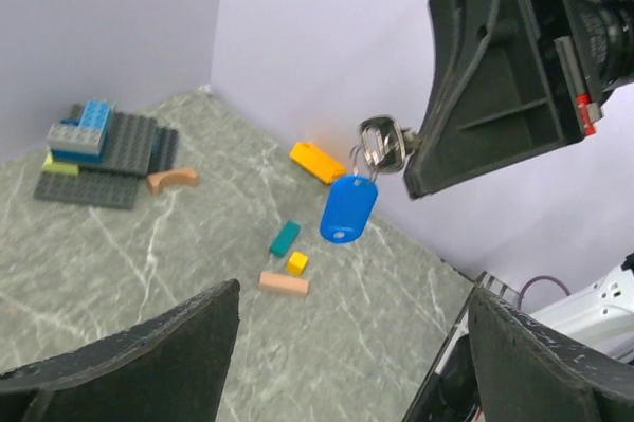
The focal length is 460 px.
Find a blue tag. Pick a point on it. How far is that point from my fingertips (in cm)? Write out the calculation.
Where the fingertips would meet: at (352, 293), depth ≈ 14.9 cm
Blue tag: at (351, 194), depth ≈ 21.0 cm
Ahead = object depth − fingertip depth = 21.0 − 14.9 = 6.1 cm
Right of the fingertips ≈ -0.3 cm
Down from the fingertips ≈ -3.8 cm
Straight-line distance = √(ahead² + right² + down²) = √(6.1² + (-0.3)² + (-3.8)²) = 7.2 cm
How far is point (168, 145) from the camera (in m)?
0.816
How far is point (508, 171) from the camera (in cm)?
77.5
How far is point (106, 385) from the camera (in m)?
0.075
